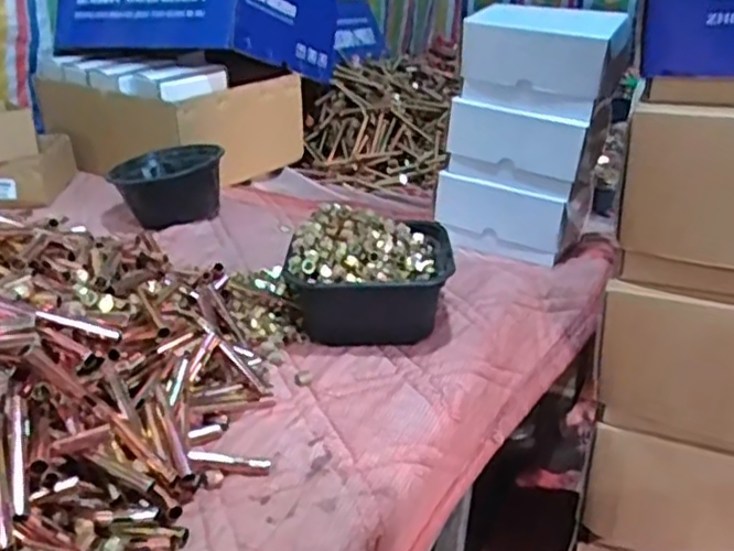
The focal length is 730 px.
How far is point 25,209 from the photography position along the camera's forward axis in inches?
41.40

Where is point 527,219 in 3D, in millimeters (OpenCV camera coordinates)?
(201, -70, 914)

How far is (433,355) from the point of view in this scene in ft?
2.27

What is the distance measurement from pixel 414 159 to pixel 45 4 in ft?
2.14

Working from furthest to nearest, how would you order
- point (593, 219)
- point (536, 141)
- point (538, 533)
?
point (538, 533) → point (593, 219) → point (536, 141)

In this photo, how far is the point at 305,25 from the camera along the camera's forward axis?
47.25 inches

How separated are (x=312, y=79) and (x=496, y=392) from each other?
723 millimetres

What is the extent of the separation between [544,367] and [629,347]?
92 millimetres

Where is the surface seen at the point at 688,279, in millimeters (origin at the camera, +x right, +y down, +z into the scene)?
(323, 4, 735)

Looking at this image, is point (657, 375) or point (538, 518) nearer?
point (657, 375)

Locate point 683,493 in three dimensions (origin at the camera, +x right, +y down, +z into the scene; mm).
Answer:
(352, 241, 811)

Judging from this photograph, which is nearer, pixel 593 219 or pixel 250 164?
pixel 593 219

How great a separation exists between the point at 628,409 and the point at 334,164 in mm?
636

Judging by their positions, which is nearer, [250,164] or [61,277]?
[61,277]

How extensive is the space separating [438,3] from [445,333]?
1948mm

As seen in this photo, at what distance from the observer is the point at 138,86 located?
1081 mm

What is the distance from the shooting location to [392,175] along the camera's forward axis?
1.23 meters

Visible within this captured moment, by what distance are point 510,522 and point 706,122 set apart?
2.421 feet

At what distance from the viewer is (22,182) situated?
1.02m

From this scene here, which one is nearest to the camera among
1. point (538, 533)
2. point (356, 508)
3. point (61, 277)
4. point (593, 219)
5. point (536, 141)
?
point (356, 508)

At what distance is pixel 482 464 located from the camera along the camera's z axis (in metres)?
0.73

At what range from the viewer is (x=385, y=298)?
2.304 feet

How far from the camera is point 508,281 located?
0.84 metres
